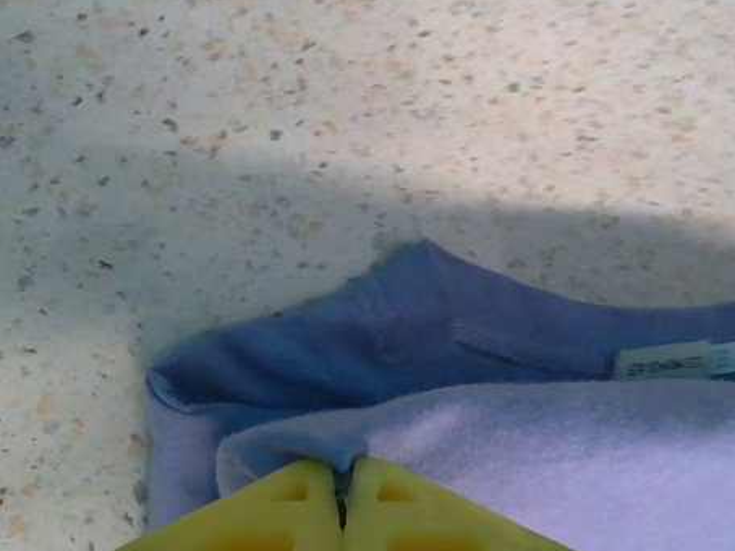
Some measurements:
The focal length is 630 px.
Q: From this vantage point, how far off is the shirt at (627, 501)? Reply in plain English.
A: I'd estimate 14.2 centimetres.
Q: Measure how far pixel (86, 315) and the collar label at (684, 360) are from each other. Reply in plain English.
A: I get 17.8 centimetres.
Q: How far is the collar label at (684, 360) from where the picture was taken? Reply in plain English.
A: Maybe 20.5 centimetres.
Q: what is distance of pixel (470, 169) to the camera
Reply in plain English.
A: Maybe 17.9 centimetres.
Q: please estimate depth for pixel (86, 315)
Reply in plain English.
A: About 13.9 centimetres from the camera.
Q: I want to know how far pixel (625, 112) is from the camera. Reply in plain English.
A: Roughly 20.2 centimetres.
